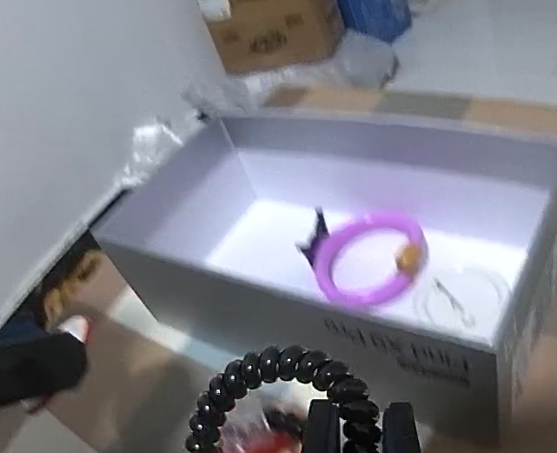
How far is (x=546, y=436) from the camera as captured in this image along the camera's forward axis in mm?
156

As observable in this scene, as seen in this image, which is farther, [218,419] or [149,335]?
[149,335]

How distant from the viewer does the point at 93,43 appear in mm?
1026

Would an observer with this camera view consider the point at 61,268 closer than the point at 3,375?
No

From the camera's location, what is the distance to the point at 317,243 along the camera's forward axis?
248 mm

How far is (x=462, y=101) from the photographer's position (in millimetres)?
324

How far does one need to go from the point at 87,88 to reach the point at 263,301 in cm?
100.6

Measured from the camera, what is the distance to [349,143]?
24.1 centimetres

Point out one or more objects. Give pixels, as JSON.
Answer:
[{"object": "black spiral hair tie", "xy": [253, 371]}]

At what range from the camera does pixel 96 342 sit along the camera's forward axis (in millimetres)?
274

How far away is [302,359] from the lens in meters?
0.13

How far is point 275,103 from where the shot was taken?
15.73 inches

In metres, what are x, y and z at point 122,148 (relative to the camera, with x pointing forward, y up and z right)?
(1.140, 0.174, -0.346)

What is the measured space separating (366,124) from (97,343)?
17.7cm

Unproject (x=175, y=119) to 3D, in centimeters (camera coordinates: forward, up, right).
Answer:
(117.7, 24.0, -23.3)

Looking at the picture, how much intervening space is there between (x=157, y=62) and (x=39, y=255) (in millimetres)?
489

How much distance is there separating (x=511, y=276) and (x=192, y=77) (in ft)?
3.72

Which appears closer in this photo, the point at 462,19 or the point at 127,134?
the point at 127,134
